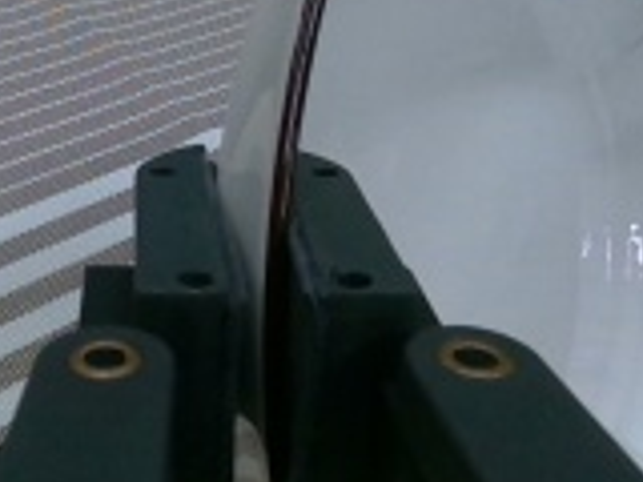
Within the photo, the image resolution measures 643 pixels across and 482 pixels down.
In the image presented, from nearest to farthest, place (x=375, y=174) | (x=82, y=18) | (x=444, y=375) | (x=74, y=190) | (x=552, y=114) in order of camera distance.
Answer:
(x=444, y=375) < (x=375, y=174) < (x=552, y=114) < (x=74, y=190) < (x=82, y=18)

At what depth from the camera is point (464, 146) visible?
7.08 inches

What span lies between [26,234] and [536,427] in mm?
294

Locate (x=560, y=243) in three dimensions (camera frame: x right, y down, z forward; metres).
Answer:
(0.051, 0.000, 0.204)

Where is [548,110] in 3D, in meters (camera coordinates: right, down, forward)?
(0.047, -0.028, 0.193)

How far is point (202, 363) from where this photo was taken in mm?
79

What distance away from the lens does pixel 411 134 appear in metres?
0.17

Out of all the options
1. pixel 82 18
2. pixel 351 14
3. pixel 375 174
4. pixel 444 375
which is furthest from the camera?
pixel 82 18

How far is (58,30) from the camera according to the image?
0.43 metres

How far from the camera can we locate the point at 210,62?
0.45 m

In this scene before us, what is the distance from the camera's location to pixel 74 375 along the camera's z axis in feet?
0.22

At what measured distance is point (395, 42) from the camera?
158mm

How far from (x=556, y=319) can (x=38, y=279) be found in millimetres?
191

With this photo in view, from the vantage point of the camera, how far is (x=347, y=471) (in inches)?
3.18

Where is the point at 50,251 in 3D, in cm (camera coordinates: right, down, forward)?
(-10.5, 0.4, 32.8)

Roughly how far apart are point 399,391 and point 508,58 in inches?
4.79

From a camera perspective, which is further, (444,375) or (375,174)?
(375,174)

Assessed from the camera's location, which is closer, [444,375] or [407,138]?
[444,375]

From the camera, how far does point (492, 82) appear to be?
0.591ft

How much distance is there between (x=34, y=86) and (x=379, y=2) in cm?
28.4

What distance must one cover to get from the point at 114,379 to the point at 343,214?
1.32 inches

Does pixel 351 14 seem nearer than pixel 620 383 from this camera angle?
Yes
